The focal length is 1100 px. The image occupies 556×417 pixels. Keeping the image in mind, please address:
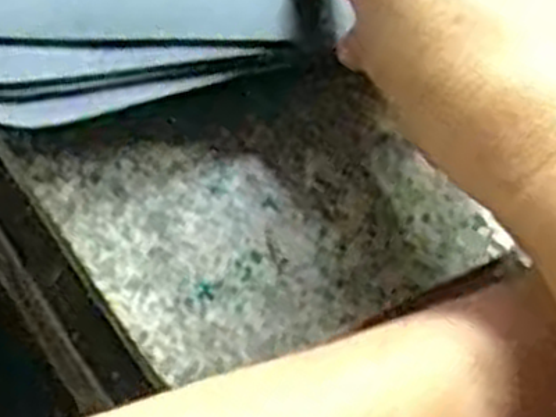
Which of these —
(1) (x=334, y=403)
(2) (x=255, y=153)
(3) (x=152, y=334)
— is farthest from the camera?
(2) (x=255, y=153)

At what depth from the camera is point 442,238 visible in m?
0.360

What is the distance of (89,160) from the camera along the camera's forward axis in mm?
366

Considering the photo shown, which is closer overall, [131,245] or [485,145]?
[485,145]

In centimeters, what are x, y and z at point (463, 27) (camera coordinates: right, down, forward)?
(4.4, -4.4, 26.7)

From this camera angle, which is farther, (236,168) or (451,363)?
(236,168)

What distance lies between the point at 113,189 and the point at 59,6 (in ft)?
0.209

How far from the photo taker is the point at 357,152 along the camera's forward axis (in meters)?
0.375

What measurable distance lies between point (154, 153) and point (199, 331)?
0.066 metres

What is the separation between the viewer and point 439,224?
0.363m

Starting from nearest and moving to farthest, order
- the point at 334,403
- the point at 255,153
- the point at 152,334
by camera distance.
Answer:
1. the point at 334,403
2. the point at 152,334
3. the point at 255,153

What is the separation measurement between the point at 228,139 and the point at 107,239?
0.180ft

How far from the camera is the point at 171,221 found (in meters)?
0.358

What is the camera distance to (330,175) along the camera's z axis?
1.217 feet

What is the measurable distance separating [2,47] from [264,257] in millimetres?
108

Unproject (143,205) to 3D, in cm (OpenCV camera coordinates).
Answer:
(-4.4, -0.1, 36.0)

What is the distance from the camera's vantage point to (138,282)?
1.136ft

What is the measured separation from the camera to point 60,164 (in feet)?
1.198

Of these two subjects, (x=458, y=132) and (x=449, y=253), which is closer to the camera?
(x=458, y=132)

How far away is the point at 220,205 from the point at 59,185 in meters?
0.054

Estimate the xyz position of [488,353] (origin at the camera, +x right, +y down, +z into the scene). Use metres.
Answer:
(0.049, 0.034, 0.261)

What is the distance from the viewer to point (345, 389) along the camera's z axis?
0.258m
